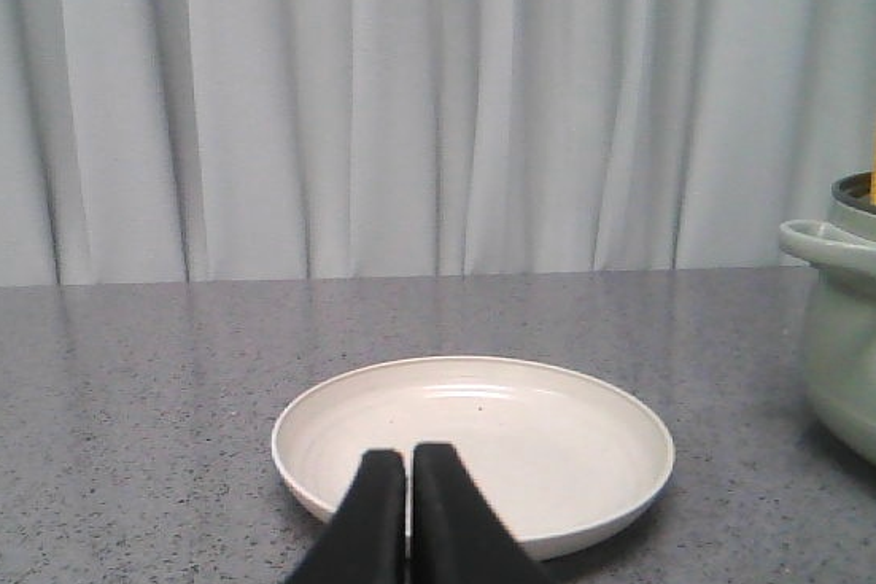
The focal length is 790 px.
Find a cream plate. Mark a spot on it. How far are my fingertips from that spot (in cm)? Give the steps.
Where the fingertips would meet: pixel (405, 500), depth ≈ 12.0 cm
Cream plate: pixel (550, 446), depth ≈ 42.4 cm
Forward = object depth - fingertip depth = 42.4 - 12.0 = 30.4 cm
Right of the fingertips ≈ 7.8 cm
Down from the fingertips ≈ 4.7 cm
Straight-line distance = √(forward² + right² + down²) = √(30.4² + 7.8² + 4.7²) = 31.7 cm
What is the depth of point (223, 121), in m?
0.735
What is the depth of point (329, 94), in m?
0.750
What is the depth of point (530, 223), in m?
0.793
